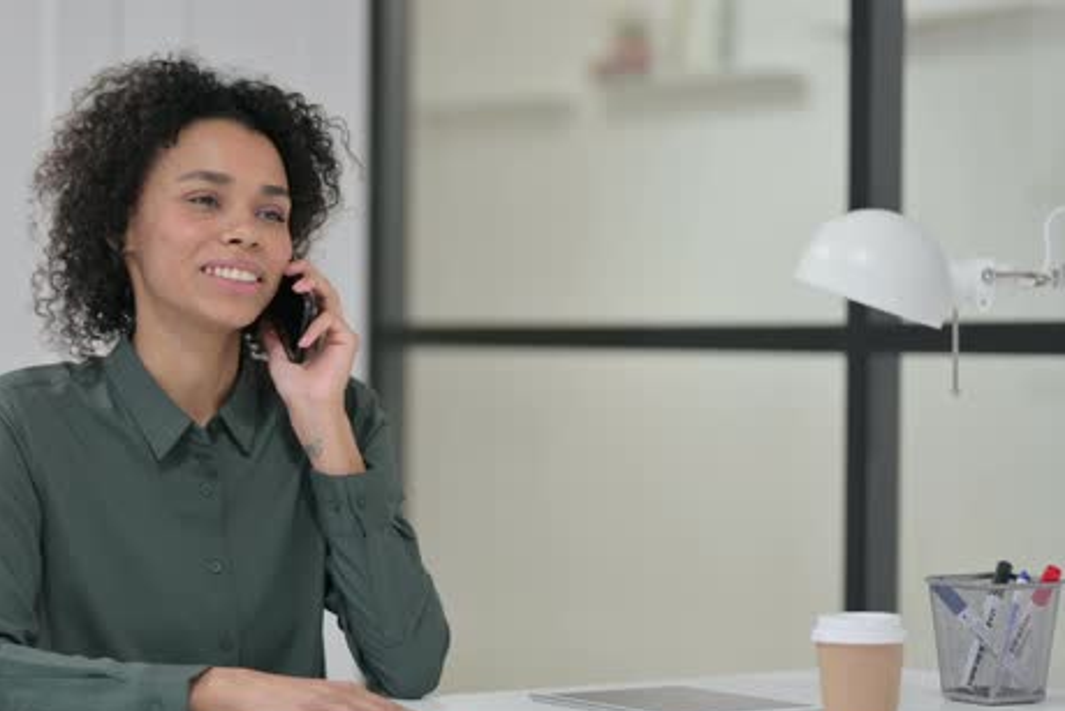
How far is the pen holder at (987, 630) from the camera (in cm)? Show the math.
Opposite edges: (927, 587), (1064, 587)
Physical size parallel to the image plane ≈ 14.8 cm
Size in the image = 1064 - 927 = 137 px
Focal length ≈ 2160 px
Distance = focal length * physical size / size in the image = 2160 * 14.8 / 137 = 233.3 cm
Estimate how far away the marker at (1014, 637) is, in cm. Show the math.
Opposite edges: (1005, 562), (998, 695)
Physical size parallel to the image plane ≈ 14.3 cm
Size in the image = sqrt((1005 - 998)^2 + (695 - 562)^2) = 133 px
Distance = focal length * physical size / size in the image = 2160 * 14.3 / 133 = 232.2 cm
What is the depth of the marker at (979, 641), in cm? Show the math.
Opposite edges: (936, 583), (969, 686)
Physical size parallel to the image plane ≈ 11.5 cm
Size in the image = sqrt((969 - 936)^2 + (686 - 583)^2) = 108 px
Distance = focal length * physical size / size in the image = 2160 * 11.5 / 108 = 230.0 cm
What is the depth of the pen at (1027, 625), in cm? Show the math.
Opposite edges: (1058, 568), (1042, 685)
Physical size parallel to the image plane ≈ 12.6 cm
Size in the image = sqrt((1058 - 1042)^2 + (685 - 568)^2) = 118 px
Distance = focal length * physical size / size in the image = 2160 * 12.6 / 118 = 230.6 cm
